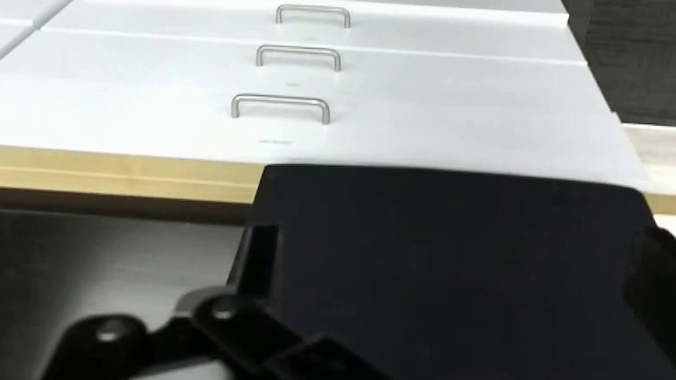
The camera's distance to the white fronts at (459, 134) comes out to 71.2 cm.
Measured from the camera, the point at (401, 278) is 44.9 cm away.
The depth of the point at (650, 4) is 140.3 cm.
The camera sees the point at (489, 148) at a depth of 68.9 cm.
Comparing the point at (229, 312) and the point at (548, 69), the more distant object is the point at (548, 69).
